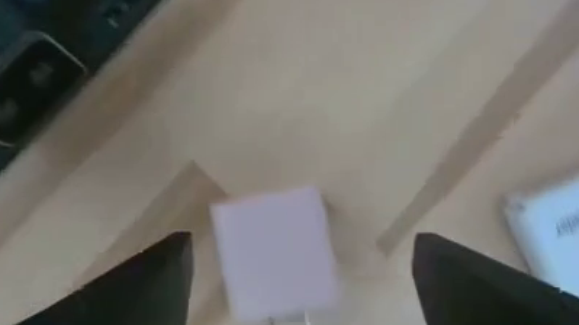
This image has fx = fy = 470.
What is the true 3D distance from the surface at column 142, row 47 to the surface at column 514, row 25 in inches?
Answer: 6.2 inches
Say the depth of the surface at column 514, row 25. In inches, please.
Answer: 8.1 inches
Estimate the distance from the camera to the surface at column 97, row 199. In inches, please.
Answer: 7.4 inches
